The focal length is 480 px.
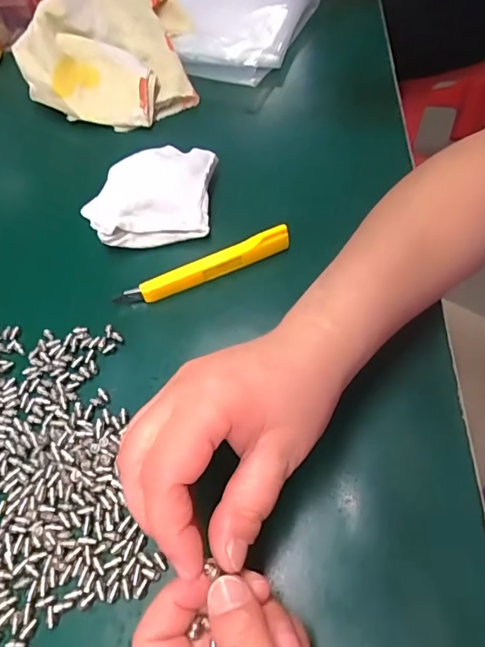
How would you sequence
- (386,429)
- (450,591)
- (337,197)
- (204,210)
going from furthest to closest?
(337,197), (204,210), (386,429), (450,591)

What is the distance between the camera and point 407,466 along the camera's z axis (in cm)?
27.1

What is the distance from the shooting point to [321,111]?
1.663ft

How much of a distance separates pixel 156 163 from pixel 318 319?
21.9cm

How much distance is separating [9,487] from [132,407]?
0.083m

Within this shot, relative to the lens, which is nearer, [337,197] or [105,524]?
[105,524]

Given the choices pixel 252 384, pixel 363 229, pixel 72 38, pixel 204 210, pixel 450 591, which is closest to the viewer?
pixel 252 384

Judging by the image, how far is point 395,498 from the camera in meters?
0.262

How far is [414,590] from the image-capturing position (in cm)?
24.1

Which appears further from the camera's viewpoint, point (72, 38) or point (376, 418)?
point (72, 38)

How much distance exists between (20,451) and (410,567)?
0.758ft

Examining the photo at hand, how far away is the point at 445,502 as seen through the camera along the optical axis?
262 millimetres

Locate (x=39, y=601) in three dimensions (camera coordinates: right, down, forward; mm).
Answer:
(-105, 144, 247)

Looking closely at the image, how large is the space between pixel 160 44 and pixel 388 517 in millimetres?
469

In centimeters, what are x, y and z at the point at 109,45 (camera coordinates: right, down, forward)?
(-12.9, -27.0, 46.3)

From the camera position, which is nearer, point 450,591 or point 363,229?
point 450,591

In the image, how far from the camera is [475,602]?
0.239m

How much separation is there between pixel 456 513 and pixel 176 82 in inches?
16.89

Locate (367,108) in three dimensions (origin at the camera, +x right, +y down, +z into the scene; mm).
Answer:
(138, -236, 526)

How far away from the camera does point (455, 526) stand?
10.11 inches

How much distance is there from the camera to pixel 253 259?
1.174 feet

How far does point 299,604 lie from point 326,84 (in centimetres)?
46.7

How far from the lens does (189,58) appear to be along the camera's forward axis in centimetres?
50.0
